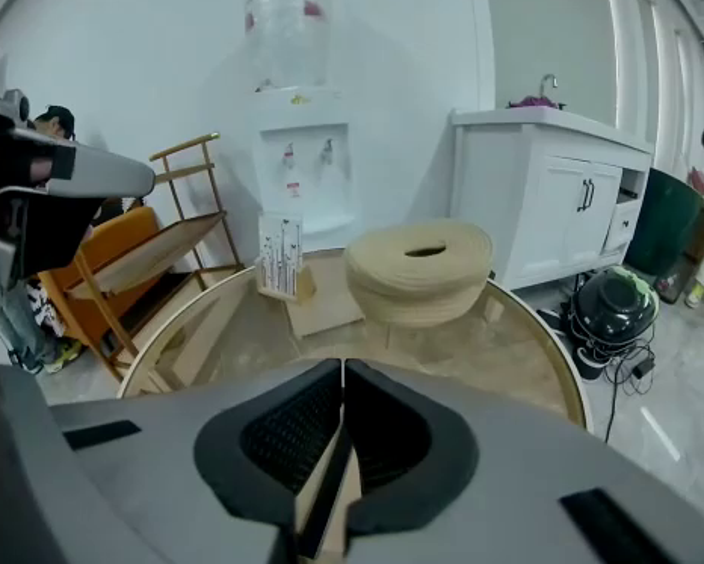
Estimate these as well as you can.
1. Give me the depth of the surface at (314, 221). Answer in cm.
66.9 centimeters
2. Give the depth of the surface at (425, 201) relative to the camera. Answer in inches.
40.5 inches
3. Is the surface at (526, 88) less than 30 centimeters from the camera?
no
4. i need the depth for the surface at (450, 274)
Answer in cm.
26.2 centimeters
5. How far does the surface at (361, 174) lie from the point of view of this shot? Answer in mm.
945 millimeters
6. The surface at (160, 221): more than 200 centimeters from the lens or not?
no
